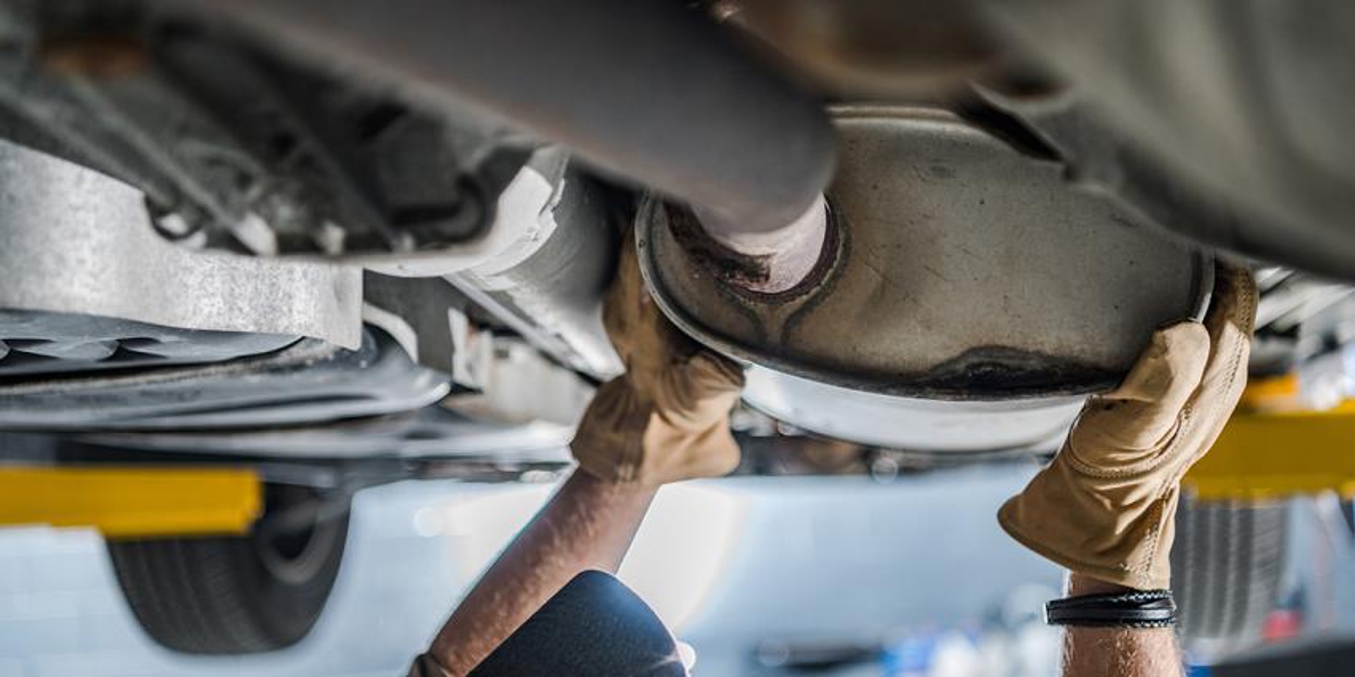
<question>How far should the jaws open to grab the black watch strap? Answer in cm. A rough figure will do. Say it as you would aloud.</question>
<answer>Two centimetres</answer>
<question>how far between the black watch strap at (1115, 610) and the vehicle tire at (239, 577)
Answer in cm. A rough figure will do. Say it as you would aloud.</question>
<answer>One hundred eleven centimetres</answer>
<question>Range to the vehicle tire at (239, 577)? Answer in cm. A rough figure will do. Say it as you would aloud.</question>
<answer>One hundred ninety-one centimetres</answer>
